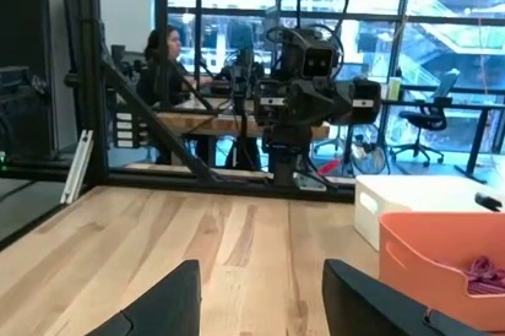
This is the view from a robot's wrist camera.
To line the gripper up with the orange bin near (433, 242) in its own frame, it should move 0.233 meters right and 0.148 meters down.
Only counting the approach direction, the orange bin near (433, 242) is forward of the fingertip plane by 0.348 meters.
